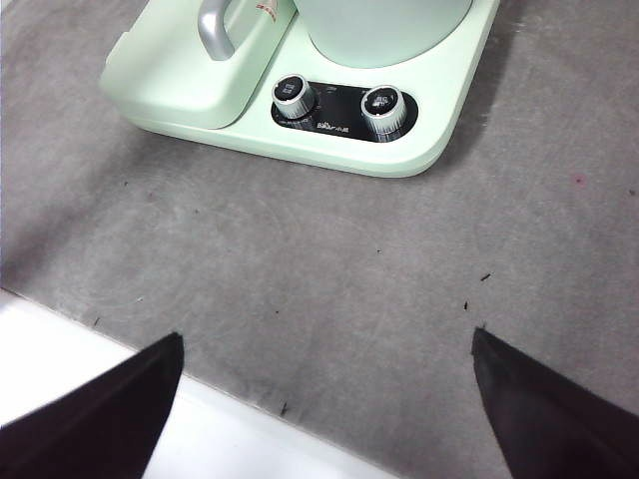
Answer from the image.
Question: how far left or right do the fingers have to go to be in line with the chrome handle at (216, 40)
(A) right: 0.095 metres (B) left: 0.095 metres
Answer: B

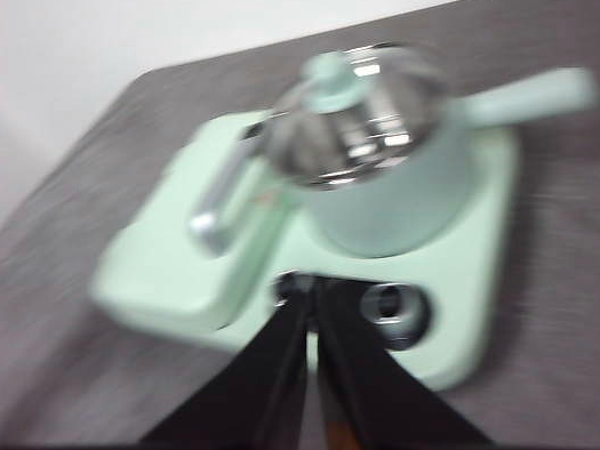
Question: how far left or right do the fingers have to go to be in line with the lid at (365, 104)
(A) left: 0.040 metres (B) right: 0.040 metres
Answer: B

